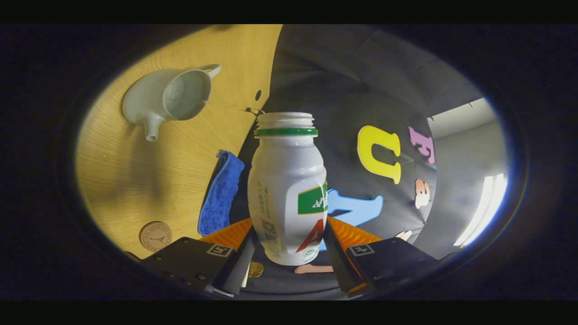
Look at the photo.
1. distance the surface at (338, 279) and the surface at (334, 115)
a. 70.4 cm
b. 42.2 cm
a. 70.4 cm
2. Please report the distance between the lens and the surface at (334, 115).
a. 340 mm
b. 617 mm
b. 617 mm
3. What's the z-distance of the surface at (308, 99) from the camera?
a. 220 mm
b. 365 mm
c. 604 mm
c. 604 mm
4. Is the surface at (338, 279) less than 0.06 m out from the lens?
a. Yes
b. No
b. No
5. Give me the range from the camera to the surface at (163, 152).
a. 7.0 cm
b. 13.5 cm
b. 13.5 cm
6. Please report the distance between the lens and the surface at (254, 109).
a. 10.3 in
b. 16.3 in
b. 16.3 in
